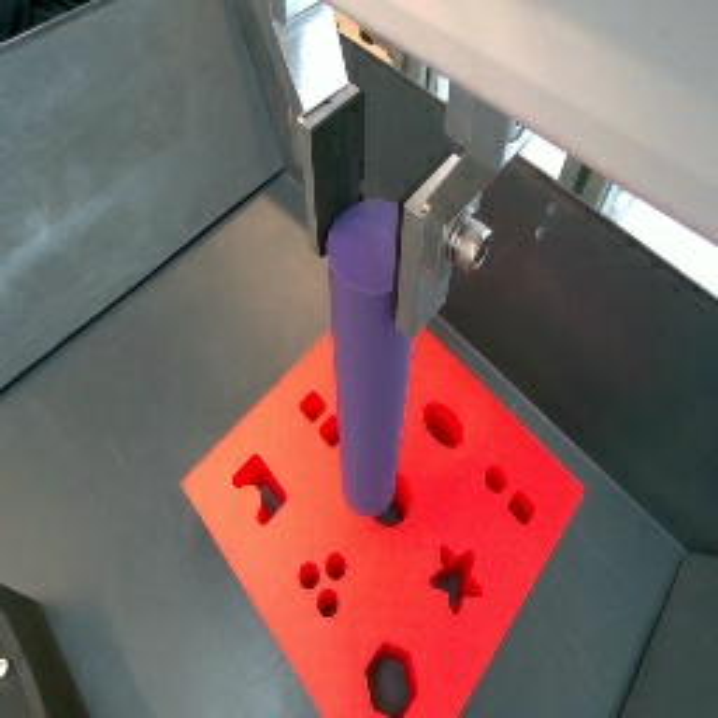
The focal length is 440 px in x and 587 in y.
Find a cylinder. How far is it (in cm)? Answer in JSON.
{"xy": [371, 368], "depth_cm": 16.7}
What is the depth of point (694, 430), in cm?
32.7
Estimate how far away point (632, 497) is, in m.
0.395
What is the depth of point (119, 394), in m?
0.440
